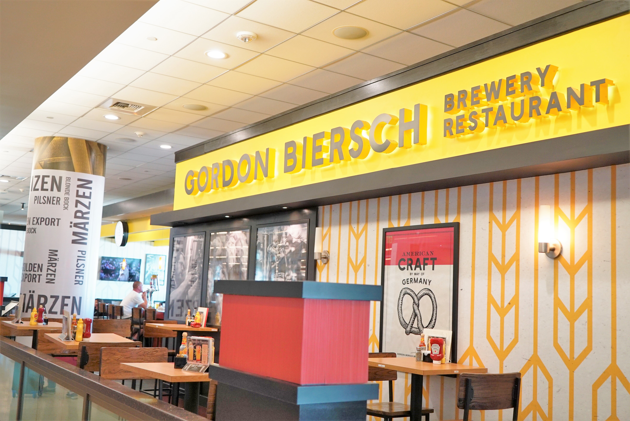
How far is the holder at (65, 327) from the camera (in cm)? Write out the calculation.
Edges: (65, 310), (65, 340)
Physical span ≈ 24.4 cm
Span in pixels = 340 − 310 = 30 px
Focal length ≈ 660 px
Depth = focal length × physical span ÷ span in pixels = 660 × 24.4 ÷ 30 = 536.8 cm
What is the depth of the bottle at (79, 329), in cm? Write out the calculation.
Edges: (81, 318), (78, 341)
Physical span ≈ 19.1 cm
Span in pixels = √((81 − 78)² + (341 − 318)²) = 23 px
Depth = focal length × physical span ÷ span in pixels = 660 × 19.1 ÷ 23 = 548.1 cm
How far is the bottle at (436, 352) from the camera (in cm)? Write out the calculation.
Edges: (437, 337), (436, 364)
Physical span ≈ 19.7 cm
Span in pixels = √((437 − 436)² + (364 − 337)²) = 27 px
Depth = focal length × physical span ÷ span in pixels = 660 × 19.7 ÷ 27 = 481.6 cm
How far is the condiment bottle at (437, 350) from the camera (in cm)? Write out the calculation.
Edges: (436, 337), (437, 364)
Physical span ≈ 19.6 cm
Span in pixels = √((437 − 436)² + (364 − 337)²) = 27 px
Depth = focal length × physical span ÷ span in pixels = 660 × 19.6 ÷ 27 = 479.1 cm
